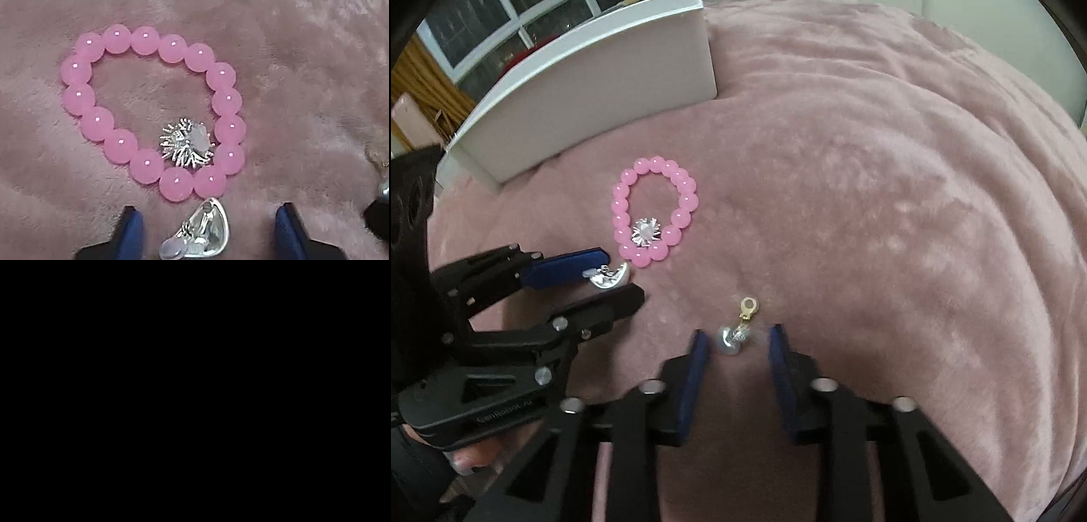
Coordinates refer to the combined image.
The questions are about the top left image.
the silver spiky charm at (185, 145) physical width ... 2.0 centimetres
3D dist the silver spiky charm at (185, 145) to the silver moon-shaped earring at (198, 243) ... 3.7 centimetres
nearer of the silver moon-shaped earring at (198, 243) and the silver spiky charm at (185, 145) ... the silver moon-shaped earring
